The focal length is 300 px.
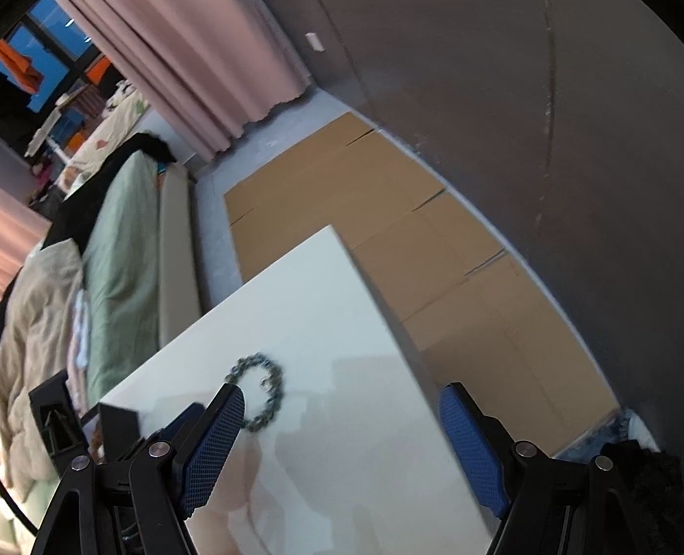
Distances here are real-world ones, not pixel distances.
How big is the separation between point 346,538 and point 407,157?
98.8cm

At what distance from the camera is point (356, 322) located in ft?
0.74

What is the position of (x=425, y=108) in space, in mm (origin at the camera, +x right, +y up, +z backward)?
(203, 420, -642)

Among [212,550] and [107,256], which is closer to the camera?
[212,550]

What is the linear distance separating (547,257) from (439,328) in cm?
28.5

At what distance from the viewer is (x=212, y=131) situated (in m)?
1.30

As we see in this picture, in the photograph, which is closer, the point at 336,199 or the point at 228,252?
the point at 336,199

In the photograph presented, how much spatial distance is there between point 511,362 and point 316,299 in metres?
0.50

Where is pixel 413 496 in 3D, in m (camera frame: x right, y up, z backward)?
(0.047, -0.139, -0.152)

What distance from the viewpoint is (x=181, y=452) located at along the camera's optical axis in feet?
0.21

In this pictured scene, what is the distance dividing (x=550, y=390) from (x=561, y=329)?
5.27 inches

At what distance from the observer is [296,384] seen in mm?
224

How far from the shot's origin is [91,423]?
0.26m

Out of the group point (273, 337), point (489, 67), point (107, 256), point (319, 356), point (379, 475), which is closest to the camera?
point (379, 475)

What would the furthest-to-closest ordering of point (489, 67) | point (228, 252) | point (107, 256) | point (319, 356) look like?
1. point (228, 252)
2. point (107, 256)
3. point (489, 67)
4. point (319, 356)

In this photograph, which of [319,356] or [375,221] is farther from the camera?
[375,221]

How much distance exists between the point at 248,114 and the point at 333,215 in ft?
3.04

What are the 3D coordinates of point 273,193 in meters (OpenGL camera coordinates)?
(-0.260, 0.328, -1.118)

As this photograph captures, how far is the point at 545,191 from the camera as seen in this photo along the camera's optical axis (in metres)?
0.42

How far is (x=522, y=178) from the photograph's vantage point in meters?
0.47

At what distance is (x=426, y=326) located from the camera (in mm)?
653

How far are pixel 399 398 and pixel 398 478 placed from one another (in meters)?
0.06

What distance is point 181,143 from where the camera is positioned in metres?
1.33
